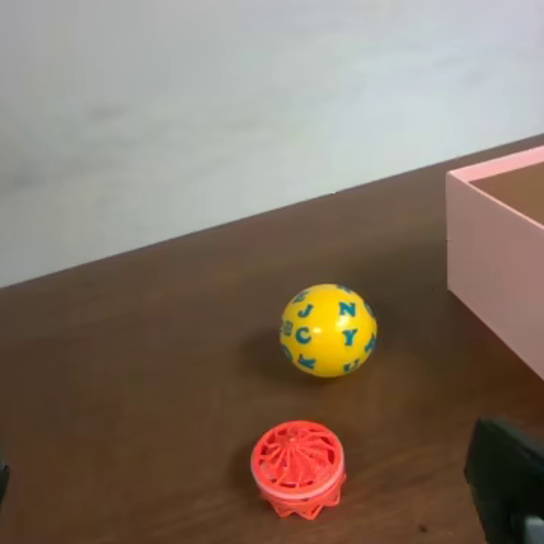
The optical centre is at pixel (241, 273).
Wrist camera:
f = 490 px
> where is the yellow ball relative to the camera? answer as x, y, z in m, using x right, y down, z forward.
(0.054, 0.037, 0.318)
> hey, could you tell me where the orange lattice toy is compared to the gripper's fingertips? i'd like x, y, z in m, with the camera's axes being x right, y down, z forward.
(0.031, 0.067, 0.178)
